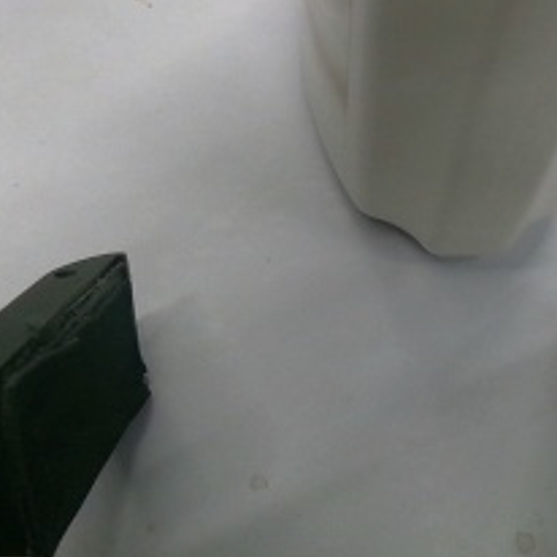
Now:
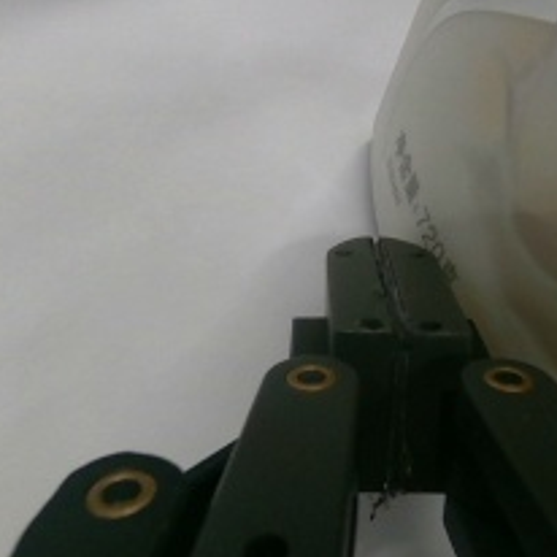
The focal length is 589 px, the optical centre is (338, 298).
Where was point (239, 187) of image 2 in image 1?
out of view
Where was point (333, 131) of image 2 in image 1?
out of view
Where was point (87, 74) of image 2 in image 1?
out of view
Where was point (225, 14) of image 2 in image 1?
out of view
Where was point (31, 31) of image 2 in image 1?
out of view
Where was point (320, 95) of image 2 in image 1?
out of view
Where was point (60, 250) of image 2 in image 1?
out of view
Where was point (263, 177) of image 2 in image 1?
out of view
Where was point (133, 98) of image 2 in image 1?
out of view
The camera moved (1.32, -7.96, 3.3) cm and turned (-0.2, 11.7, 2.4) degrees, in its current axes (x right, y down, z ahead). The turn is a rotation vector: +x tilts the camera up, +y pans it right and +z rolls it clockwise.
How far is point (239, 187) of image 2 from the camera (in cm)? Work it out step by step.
Same point in image 1: out of view, so can't triangulate
Depth ~ 12.1 cm
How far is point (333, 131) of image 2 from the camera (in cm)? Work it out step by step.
Same point in image 1: out of view, so can't triangulate
Depth ~ 13.2 cm
